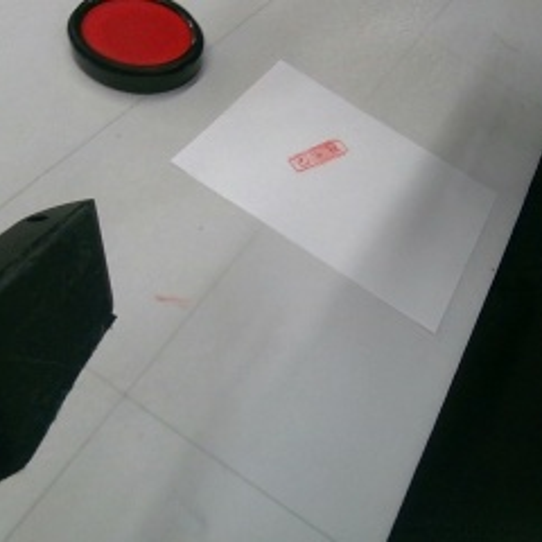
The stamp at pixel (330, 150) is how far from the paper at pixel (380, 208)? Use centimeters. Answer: That's roughly 4.3 centimeters.
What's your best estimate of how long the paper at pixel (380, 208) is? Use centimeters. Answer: around 14.6 centimeters
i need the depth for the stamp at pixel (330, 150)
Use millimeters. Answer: The depth is 262 millimeters.
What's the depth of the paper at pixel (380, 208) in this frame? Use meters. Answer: Depth: 0.250 meters.
